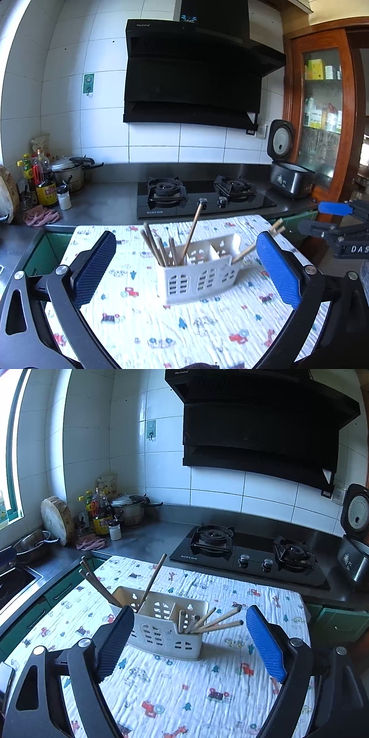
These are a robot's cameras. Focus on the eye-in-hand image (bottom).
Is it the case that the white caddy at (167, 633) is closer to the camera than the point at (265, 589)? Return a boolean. true
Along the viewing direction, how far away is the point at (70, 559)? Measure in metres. Looks like 0.76 m.
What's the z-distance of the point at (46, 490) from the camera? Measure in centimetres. Somewhere near 90 cm.
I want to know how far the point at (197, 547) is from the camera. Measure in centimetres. The point at (197, 547) sits about 85 cm away.
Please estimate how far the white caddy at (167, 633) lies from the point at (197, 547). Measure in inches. roughly 23 in
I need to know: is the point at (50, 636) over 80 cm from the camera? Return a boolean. false
